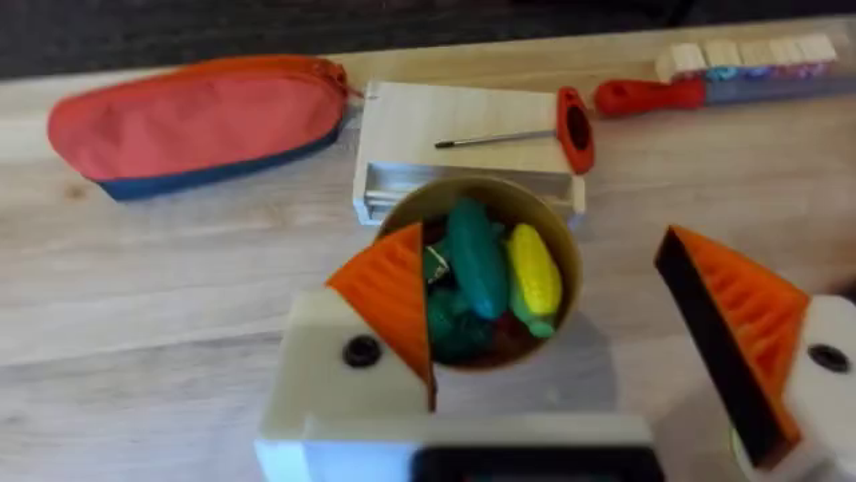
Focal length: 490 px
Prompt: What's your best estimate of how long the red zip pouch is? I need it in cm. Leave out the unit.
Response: 25

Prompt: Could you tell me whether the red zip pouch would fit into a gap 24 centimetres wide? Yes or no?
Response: yes

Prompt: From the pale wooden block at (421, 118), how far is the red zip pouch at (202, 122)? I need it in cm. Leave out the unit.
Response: 20

